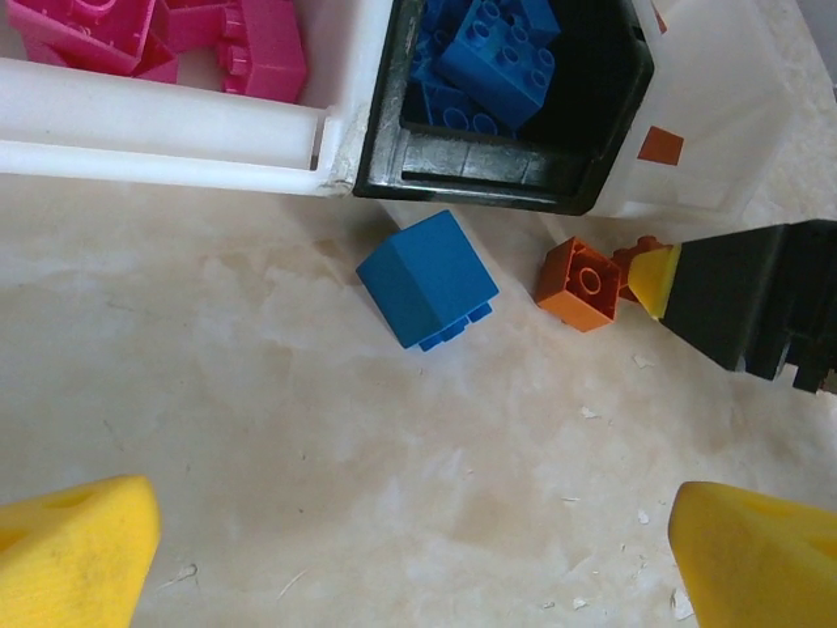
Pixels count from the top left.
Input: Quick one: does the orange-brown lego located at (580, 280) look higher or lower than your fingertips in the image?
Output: In the image, the orange-brown lego located at (580, 280) appears higher than the fingertips.
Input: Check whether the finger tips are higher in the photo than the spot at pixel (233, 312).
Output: No.
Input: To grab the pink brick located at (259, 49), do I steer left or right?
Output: That's left.
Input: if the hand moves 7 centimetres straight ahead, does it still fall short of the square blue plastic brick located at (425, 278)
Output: yes
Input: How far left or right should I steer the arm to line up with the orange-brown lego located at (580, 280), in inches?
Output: That's 3.0 inches to the right.
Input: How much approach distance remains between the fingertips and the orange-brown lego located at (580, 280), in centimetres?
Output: Roughly 15.0 centimetres ahead of the tips.
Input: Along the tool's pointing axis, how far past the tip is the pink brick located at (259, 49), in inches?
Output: Looks like 5.2 inches.
